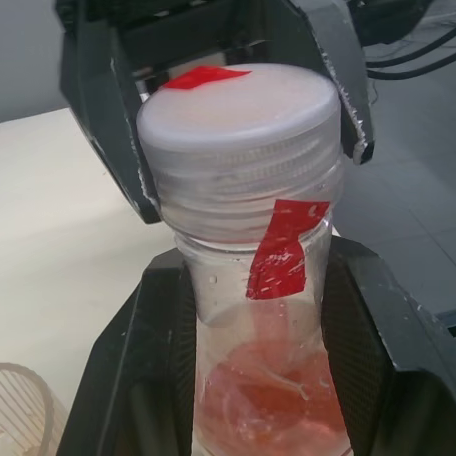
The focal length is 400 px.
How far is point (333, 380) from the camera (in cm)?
8.3
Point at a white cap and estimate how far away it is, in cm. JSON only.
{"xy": [240, 143], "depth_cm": 5.8}
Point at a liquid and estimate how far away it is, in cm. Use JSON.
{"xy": [267, 401], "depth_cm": 9.7}
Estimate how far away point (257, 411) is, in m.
0.10
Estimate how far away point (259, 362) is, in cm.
9.0
